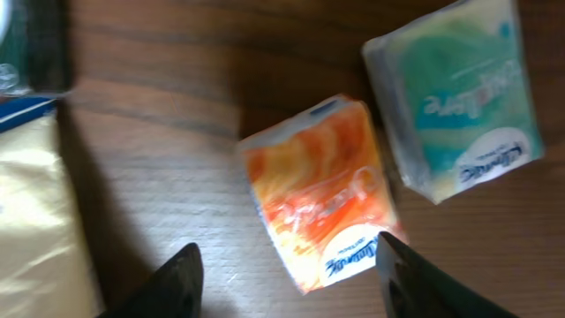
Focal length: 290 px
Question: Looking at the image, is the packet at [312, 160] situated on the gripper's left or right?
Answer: From what I can see, right.

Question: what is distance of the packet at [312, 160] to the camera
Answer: 10.3 centimeters.

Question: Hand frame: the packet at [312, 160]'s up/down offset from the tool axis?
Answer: 2.8 centimeters up in the wrist view.

